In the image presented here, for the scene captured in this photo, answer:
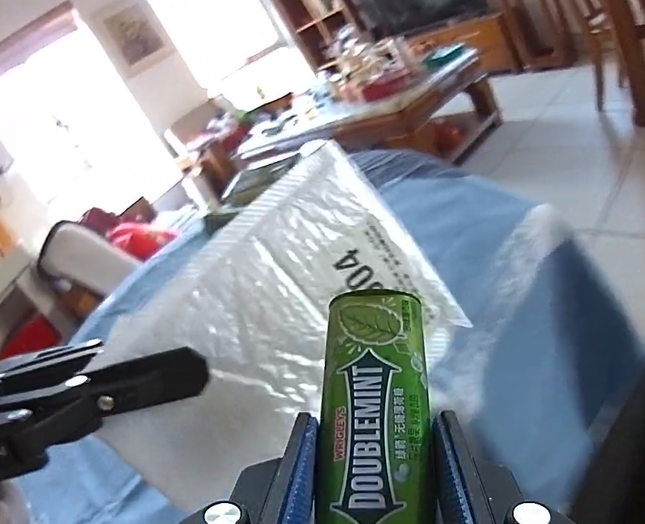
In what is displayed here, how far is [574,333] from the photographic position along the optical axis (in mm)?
323

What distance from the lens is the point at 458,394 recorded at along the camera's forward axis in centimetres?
21.7

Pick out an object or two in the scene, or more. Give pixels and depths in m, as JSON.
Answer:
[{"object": "green Doublemint gum tin", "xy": [375, 418], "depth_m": 0.109}, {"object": "mailer", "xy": [285, 298], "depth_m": 0.162}]

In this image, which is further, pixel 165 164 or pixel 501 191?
pixel 165 164

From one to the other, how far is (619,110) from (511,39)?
1385mm

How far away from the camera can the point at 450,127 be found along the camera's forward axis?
7.203 feet

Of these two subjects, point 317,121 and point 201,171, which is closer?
point 317,121

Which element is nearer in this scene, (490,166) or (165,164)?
(490,166)

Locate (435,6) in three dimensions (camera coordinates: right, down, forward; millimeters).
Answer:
(865, -2146, 3335)

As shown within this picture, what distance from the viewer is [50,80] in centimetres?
309.8

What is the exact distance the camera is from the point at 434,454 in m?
0.103

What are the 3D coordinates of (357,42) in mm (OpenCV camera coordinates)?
(289, -2092, 4047)

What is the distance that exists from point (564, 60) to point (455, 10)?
1009 mm

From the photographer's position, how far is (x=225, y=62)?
4083 mm

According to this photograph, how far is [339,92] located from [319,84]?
1.239 ft

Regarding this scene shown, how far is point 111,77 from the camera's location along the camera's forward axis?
11.263 feet

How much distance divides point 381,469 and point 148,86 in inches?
164.60

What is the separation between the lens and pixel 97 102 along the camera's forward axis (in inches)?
133.12
